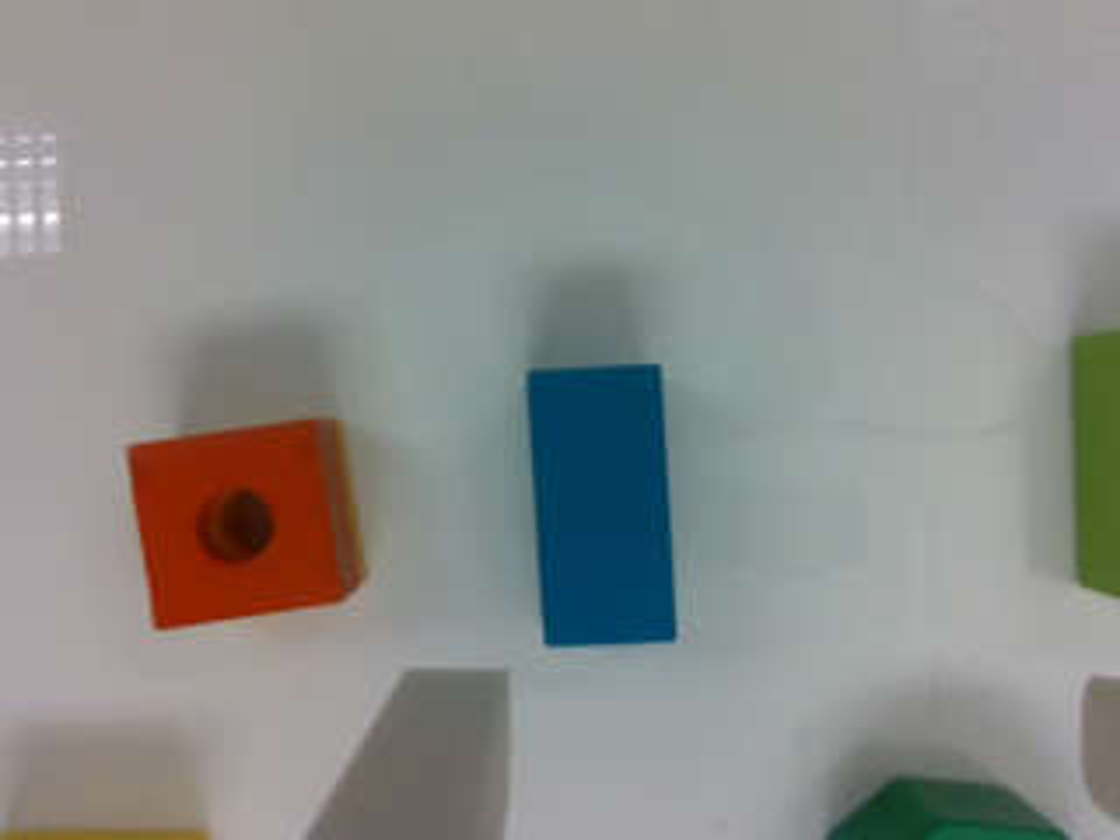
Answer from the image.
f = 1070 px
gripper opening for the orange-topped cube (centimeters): 4.5
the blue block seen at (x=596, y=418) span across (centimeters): 2.8
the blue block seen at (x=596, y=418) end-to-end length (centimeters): 5.9
